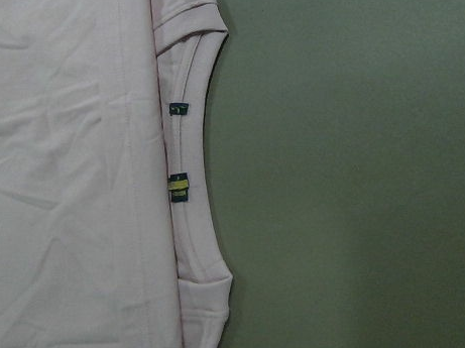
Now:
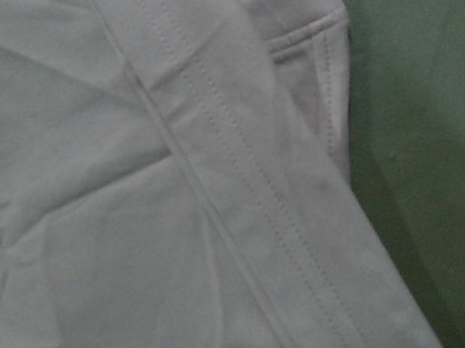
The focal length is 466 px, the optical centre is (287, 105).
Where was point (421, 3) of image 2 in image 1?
[267, 326]
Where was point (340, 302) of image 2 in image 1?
out of view
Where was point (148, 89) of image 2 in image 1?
[121, 309]
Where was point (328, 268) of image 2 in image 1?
out of view
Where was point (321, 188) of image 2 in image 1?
out of view
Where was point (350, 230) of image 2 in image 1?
out of view
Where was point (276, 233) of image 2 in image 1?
out of view
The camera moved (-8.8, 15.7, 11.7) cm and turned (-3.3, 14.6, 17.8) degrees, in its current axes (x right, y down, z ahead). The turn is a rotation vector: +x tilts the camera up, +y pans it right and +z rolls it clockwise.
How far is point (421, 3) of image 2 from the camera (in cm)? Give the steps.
Match in image 1: (267, 326)
Lens distortion: small
Without the rotation = (267, 326) rotated by (3.3, -14.6, -17.8) degrees = (214, 313)
Disparity in y = 313 - 3 = 310 px
Pixels from centre = 313 - 105 = 208 px
Depth = (focal length * move down - pixels from centre * move ahead) / disparity = (466 * 15.7 - 208 * 11.7) / 310 = (7316.2 - 2433.6) / 310 = 4882.6 / 310 = 15.8 cm
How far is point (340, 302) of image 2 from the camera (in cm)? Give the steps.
Match in image 1: out of view, so can't triangulate
Estimated depth ~ 15.4 cm
